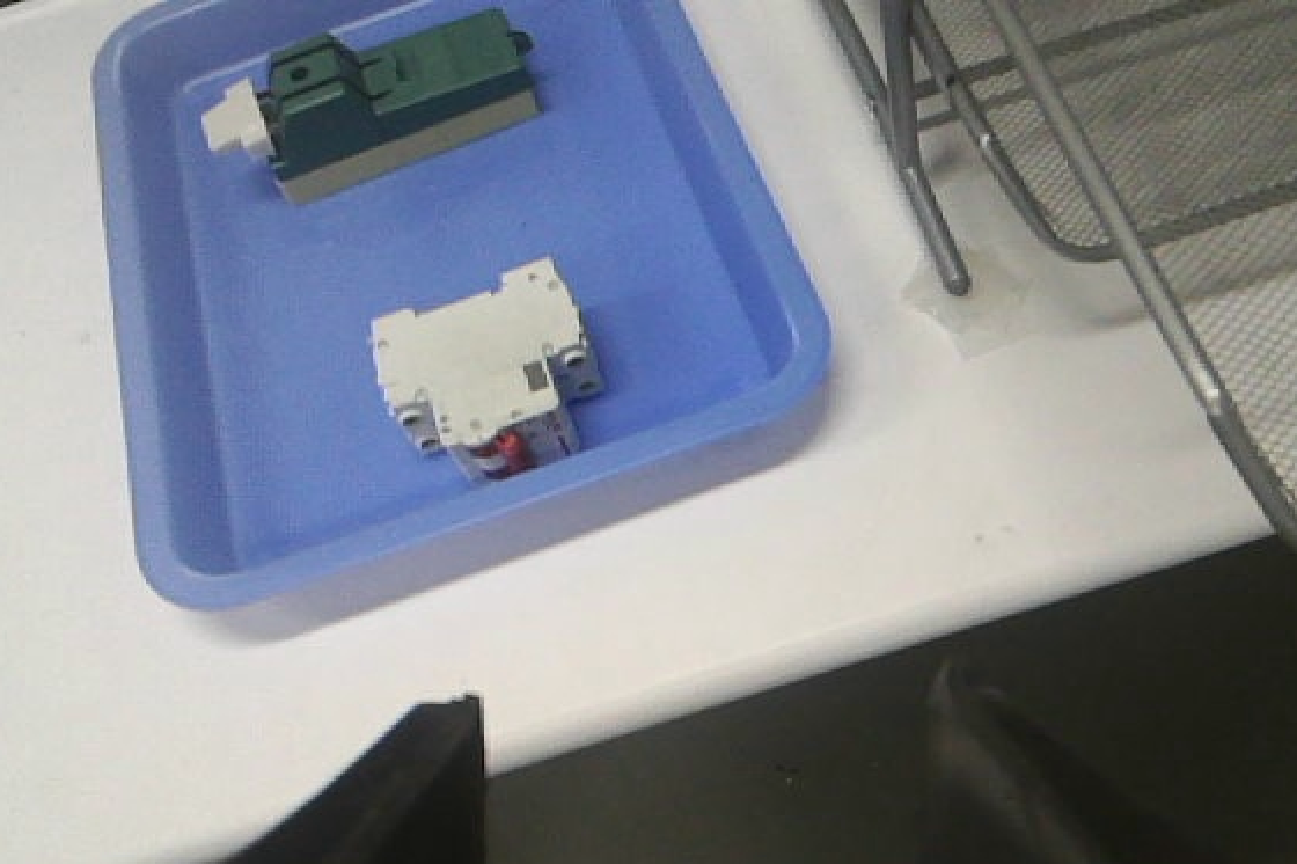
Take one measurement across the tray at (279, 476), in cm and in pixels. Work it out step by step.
Actual size ≈ 27.0 cm
Edges: (116, 313), (792, 247)
Size in the image = sqrt((792 - 116)^2 + (313 - 247)^2) = 679 px
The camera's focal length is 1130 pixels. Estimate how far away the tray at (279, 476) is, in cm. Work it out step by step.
Depth = focal length * actual size / size in the image = 1130 * 27.0 / 679 = 44.9 cm
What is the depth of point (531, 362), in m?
0.404
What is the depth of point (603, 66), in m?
0.517
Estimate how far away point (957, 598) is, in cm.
38.6
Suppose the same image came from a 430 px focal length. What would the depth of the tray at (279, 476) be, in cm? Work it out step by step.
Depth = focal length * actual size / size in the image = 430 * 27.0 / 679 = 17.1 cm
